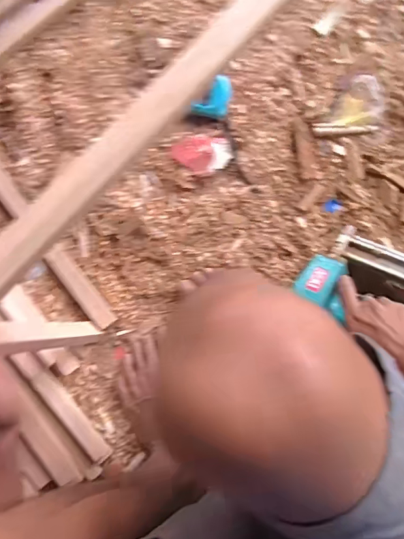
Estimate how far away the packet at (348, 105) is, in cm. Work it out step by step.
Edges: (311, 123), (381, 123)
True size ≈ 10.0 cm
Size in the image = 381 − 311 = 70 px
Focal length ≈ 450 px
Distance = focal length × true size ÷ size in the image = 450 × 10.0 ÷ 70 = 64.3 cm
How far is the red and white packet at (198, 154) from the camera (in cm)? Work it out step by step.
Edges: (170, 154), (233, 154)
True size ≈ 8.8 cm
Size in the image = 233 − 170 = 63 px
Distance = focal length × true size ÷ size in the image = 450 × 8.8 ÷ 63 = 62.9 cm
